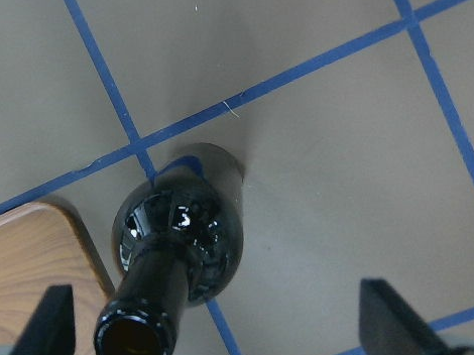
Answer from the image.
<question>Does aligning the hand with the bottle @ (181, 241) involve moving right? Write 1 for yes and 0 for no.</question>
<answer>0</answer>
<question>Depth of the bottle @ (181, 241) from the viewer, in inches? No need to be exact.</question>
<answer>9</answer>
